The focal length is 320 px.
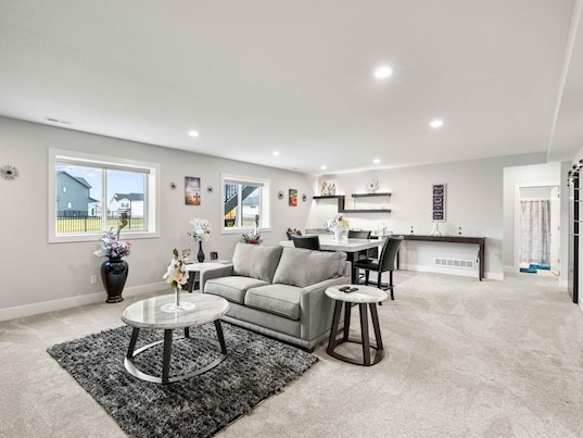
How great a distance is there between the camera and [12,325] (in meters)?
3.41

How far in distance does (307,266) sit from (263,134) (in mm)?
2086

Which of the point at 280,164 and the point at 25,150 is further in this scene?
the point at 280,164

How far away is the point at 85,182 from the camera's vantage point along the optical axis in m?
4.53

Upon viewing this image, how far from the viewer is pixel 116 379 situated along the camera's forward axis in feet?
7.57

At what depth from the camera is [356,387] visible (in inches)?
92.3

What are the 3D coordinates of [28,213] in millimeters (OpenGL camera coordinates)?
(-3269, 69, -3773)

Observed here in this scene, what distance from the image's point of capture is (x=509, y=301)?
4.80 m

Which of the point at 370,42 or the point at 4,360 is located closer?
the point at 370,42

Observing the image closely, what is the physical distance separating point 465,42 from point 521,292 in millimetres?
4723

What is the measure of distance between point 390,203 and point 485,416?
6.04m

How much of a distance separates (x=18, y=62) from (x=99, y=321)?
273 centimetres

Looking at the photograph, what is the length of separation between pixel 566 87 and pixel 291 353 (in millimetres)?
3059

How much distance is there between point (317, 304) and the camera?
2951 mm

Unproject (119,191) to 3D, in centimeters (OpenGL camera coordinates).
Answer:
(-272, 43, -487)

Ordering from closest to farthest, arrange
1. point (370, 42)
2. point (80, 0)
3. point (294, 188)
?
point (80, 0) < point (370, 42) < point (294, 188)

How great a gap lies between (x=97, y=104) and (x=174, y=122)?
0.86 meters

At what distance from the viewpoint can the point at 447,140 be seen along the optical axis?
16.3 ft

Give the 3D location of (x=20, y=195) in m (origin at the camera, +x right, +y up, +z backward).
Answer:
(-3.32, 0.29, -3.70)

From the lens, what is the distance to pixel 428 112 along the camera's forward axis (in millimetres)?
3596

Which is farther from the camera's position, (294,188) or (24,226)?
(294,188)

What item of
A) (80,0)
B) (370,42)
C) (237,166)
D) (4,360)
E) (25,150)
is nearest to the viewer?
(80,0)

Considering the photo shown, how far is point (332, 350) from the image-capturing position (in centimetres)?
287
